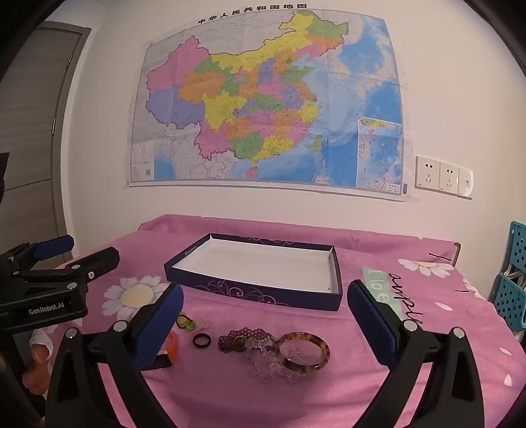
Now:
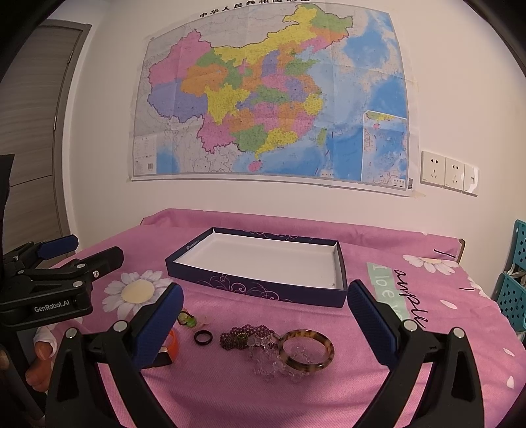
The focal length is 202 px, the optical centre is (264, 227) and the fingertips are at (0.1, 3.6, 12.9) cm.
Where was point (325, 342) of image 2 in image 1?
[321, 344]
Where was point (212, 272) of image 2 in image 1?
[210, 277]
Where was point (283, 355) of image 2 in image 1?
[280, 356]
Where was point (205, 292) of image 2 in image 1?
[203, 296]
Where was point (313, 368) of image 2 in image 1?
[309, 369]
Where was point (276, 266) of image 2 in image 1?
[273, 271]
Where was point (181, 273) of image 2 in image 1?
[180, 278]
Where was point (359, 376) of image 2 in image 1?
[354, 377]
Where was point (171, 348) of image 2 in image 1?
[170, 351]
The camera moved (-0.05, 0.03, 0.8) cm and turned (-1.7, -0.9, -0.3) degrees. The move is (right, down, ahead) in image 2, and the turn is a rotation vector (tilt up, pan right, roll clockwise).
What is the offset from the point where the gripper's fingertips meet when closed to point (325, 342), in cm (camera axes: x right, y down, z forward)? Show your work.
Same point in image 1: (321, 344)
Lens distortion: too large to triangulate
Depth: about 19.8 cm
Right of the camera: about 7.0 cm
Down from the camera: about 13.2 cm
From the fingertips = (right, down, depth) - fingertips = (7.0, 13.2, 19.8) - (0.1, 3.6, 12.9) = (6.9, 9.6, 6.9) cm
Between the fingers? no
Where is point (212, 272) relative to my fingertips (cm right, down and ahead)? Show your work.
Same point in image 1: (210, 277)
Lens distortion: small
Without the rotation = (210, 277) rotated by (1.7, 0.9, 0.3) degrees = (213, 270)
Parallax in y = 270 - 272 = -2 px, too small to triangulate
Depth: about 29.4 cm
Right of the camera: about -7.8 cm
Down from the camera: about 6.7 cm
From the fingertips = (right, down, depth) - fingertips = (-7.8, 6.7, 29.4) - (0.1, 3.6, 12.9) = (-7.9, 3.1, 16.5) cm
Between the fingers? no
